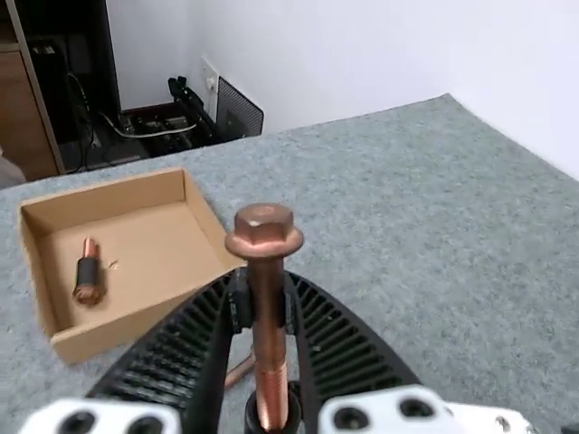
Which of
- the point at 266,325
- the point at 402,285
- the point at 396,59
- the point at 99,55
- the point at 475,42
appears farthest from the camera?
the point at 99,55

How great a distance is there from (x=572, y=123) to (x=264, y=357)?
61.7 centimetres

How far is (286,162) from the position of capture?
556 mm

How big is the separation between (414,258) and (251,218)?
35.5cm

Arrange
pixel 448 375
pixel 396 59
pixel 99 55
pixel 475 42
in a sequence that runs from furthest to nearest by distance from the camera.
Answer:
pixel 99 55, pixel 396 59, pixel 475 42, pixel 448 375

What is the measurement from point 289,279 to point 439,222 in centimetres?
39.6

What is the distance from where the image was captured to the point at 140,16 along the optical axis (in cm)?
150.9

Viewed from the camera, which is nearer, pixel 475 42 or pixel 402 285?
pixel 402 285

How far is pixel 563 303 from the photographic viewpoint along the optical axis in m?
0.396

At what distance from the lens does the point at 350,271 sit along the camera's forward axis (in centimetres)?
41.9

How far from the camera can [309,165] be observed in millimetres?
553

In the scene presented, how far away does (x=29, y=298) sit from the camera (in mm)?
378

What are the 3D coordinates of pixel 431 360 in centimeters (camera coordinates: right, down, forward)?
(12.9, 12.4, 34.5)

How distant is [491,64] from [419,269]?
403 millimetres

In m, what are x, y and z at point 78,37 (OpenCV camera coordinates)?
(-0.702, -0.615, 1.450)

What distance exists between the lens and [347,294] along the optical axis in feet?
1.302

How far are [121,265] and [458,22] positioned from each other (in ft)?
2.043

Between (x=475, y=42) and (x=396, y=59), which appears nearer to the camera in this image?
(x=475, y=42)

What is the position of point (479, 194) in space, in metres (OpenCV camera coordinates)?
(0.254, -0.022, 0.519)

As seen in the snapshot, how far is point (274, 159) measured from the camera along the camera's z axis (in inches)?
22.00

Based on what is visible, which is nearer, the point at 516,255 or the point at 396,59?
the point at 516,255

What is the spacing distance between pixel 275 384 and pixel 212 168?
417 mm

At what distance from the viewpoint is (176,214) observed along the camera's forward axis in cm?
46.4
